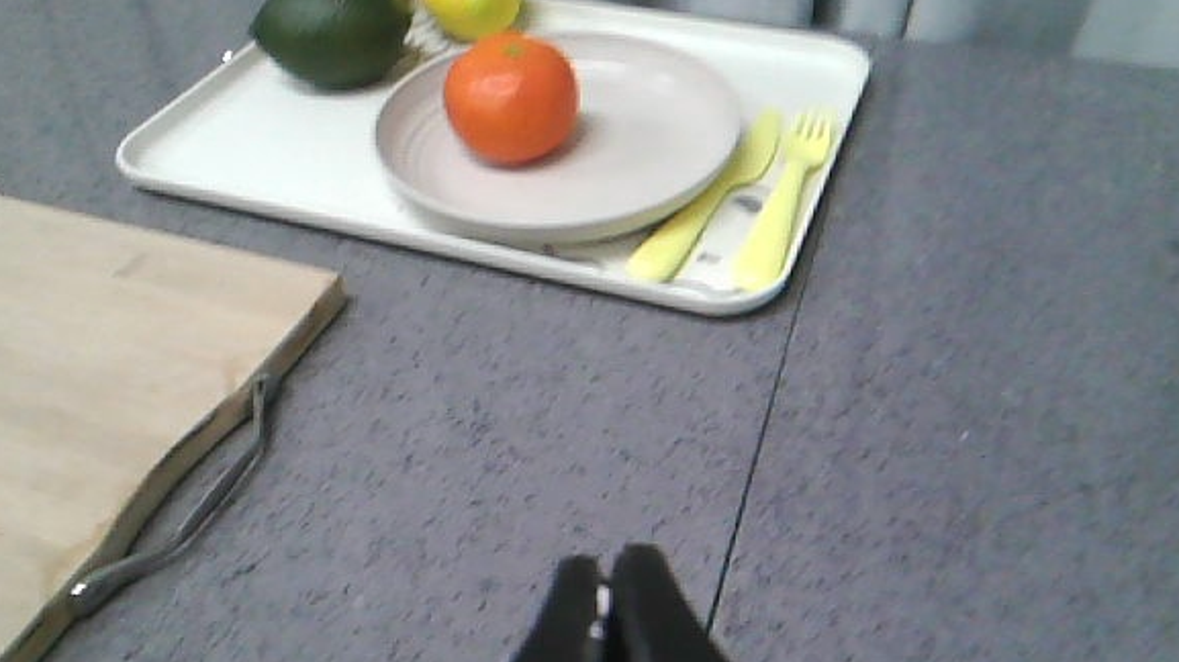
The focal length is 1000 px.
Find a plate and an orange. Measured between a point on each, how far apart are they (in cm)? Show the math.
Plate: pixel (656, 131), depth ≈ 58.2 cm
Orange: pixel (511, 88), depth ≈ 51.5 cm
Gap in the image plane ≈ 7.8 cm
Depth gap = 58.2 - 51.5 = 6.7 cm
Total distance = √(gap in the image plane² + depth gap²) = √(7.8² + 6.7²) = 10.3 cm
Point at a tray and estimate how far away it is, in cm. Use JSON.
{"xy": [252, 142], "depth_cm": 58.0}
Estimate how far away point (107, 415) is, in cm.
40.4
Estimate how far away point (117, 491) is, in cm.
37.5
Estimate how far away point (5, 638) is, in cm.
33.0
